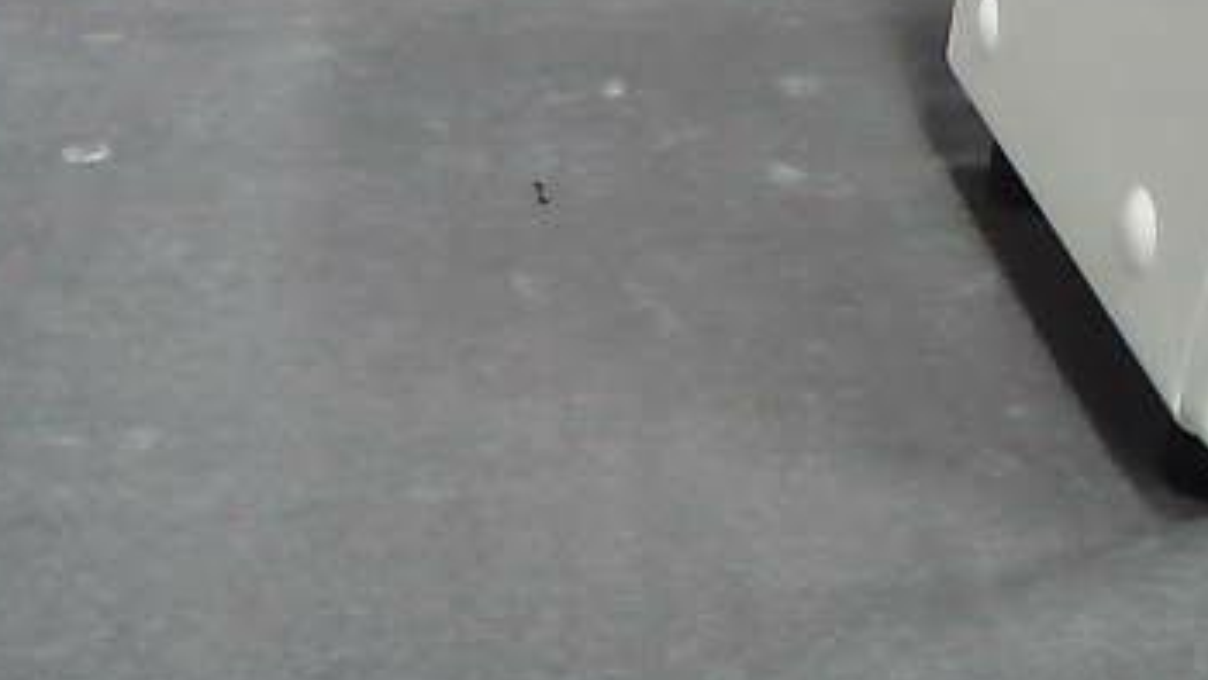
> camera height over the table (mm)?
211
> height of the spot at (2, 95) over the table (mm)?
0
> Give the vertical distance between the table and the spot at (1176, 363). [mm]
40
